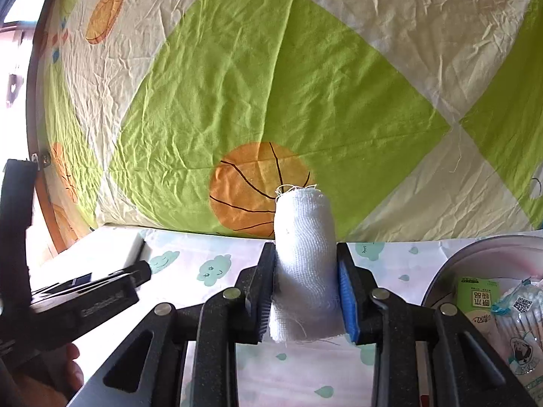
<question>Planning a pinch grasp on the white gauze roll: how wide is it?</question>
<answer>About 2.8 cm.</answer>
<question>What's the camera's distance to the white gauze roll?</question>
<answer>It's roughly 9.2 cm from the lens.</answer>
